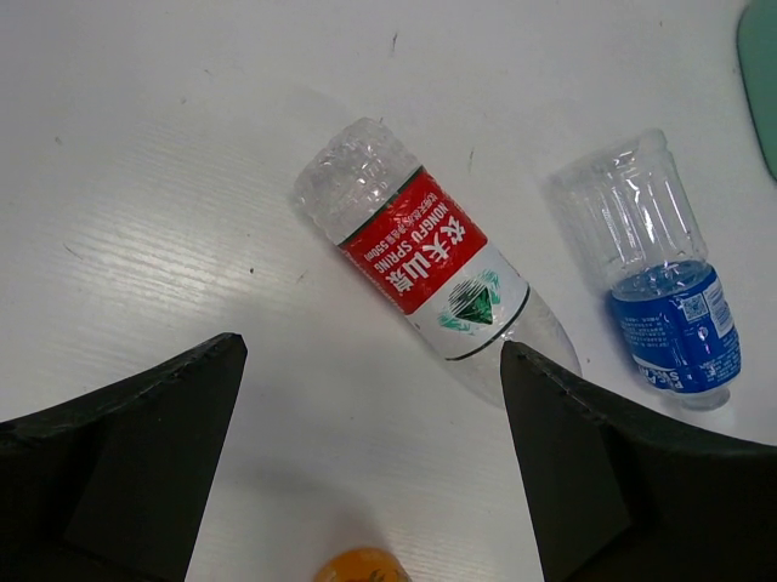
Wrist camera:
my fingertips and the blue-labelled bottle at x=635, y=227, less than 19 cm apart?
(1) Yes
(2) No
(2)
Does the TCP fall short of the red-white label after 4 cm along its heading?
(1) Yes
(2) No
(1)
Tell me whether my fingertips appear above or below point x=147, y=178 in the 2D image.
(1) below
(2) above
(1)
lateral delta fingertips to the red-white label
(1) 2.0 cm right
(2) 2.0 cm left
(1)
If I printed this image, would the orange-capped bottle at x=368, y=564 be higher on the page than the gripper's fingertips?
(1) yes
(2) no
(2)
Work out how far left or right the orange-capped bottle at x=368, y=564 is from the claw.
0.4 cm left
